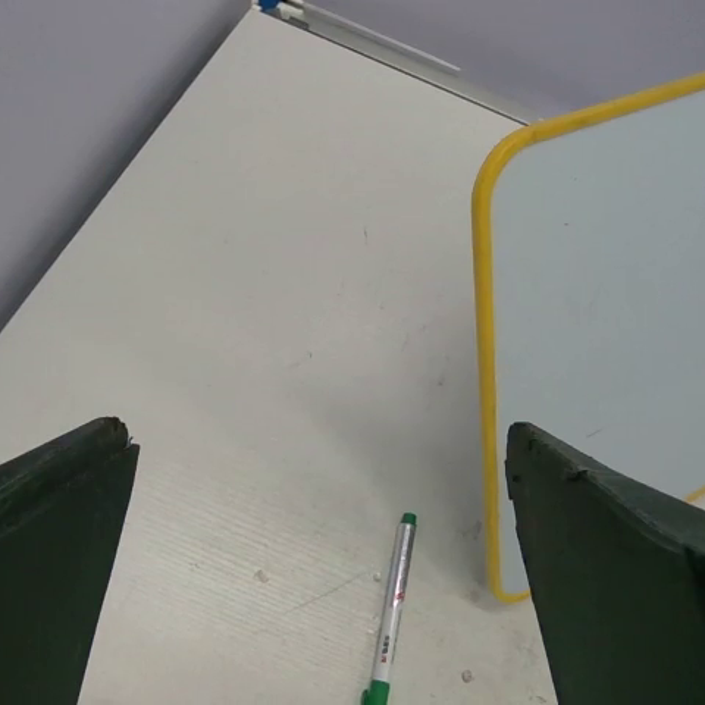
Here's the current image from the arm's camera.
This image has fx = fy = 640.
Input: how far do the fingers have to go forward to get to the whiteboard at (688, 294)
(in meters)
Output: around 0.150 meters
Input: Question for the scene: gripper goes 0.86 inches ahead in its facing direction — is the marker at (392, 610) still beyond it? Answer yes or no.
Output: yes
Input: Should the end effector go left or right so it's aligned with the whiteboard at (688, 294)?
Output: right
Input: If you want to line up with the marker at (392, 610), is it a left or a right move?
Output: right
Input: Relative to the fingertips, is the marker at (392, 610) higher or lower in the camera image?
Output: lower
